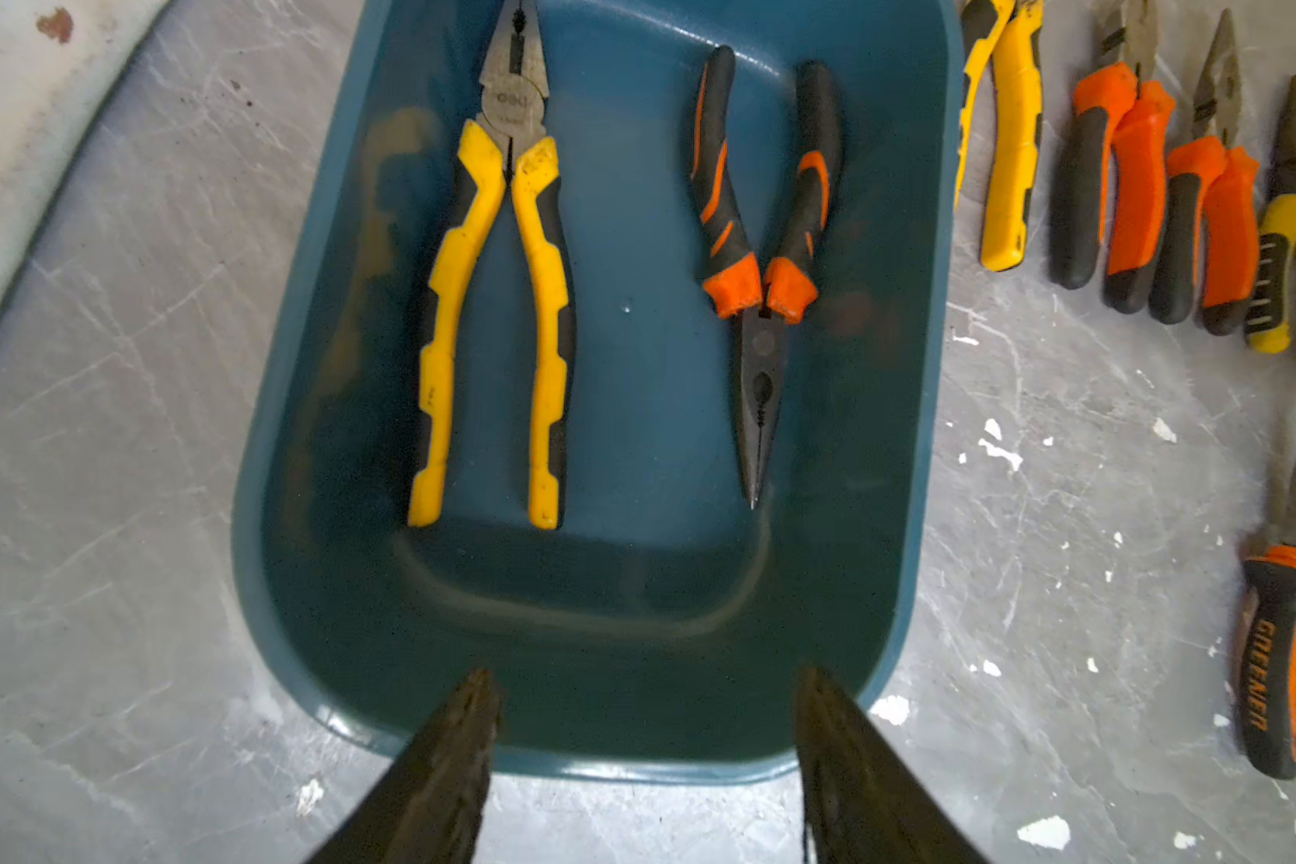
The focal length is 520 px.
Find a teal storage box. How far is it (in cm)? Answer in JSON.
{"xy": [643, 624], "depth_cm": 18.2}
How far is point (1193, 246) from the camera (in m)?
0.25
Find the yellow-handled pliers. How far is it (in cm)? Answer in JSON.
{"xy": [508, 148], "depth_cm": 17.6}
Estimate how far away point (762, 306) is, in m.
0.20
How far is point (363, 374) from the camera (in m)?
0.14
